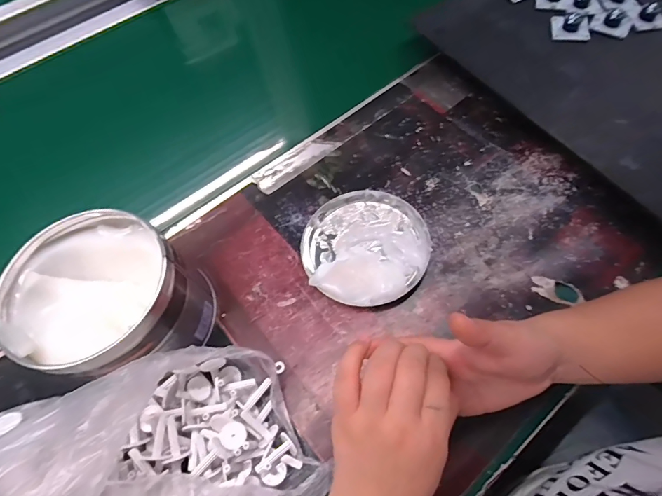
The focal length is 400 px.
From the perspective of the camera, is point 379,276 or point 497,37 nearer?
point 379,276

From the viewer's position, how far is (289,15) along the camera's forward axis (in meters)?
0.853

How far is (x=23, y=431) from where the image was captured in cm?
26.3

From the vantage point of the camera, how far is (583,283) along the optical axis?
363 millimetres

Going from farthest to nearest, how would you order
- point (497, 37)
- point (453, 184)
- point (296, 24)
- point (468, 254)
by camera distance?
point (296, 24), point (497, 37), point (453, 184), point (468, 254)

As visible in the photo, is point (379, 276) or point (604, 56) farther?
point (604, 56)

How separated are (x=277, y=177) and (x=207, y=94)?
1.626 ft

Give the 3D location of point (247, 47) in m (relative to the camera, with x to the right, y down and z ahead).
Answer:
(-0.180, -0.437, 0.883)

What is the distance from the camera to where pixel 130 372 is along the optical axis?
0.909ft

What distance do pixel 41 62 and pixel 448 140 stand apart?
2.026 ft

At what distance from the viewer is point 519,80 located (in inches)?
18.57

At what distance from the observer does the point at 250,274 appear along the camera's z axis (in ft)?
1.363

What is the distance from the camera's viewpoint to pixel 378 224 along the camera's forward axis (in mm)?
424

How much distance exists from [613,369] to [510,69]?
37.4cm

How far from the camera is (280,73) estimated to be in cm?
94.0

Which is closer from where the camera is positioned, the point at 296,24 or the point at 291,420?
the point at 291,420

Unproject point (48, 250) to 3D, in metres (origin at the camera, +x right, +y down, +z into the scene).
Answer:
(-0.233, 0.002, 0.351)

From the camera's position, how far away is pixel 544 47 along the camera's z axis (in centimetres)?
47.6

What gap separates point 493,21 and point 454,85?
11.2 cm

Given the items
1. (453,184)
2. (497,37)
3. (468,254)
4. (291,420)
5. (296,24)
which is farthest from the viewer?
(296,24)

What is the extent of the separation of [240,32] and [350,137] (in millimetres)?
538

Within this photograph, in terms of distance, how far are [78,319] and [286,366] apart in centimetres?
17.6

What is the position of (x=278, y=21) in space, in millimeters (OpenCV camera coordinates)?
(-109, -487, 862)
